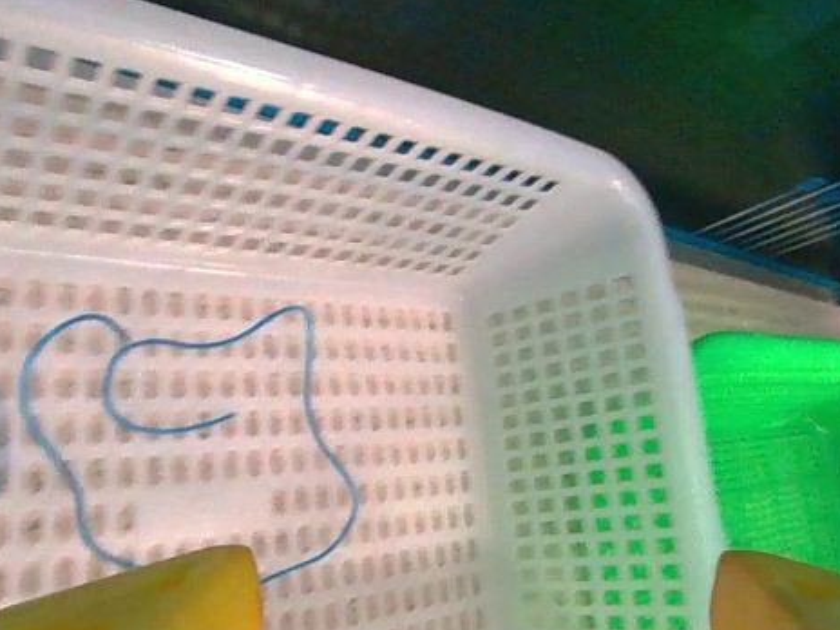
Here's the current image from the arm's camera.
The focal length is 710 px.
What lateral offset do the fingertips have to make up to be aligned with the white perforated plastic basket near [174, 174]? Measure in centimetres. Just the number. Positive means right. Answer: -10.6
Am I supposed to move up or down in my camera frame to point at the white perforated plastic basket near [174, 174]? Answer: up
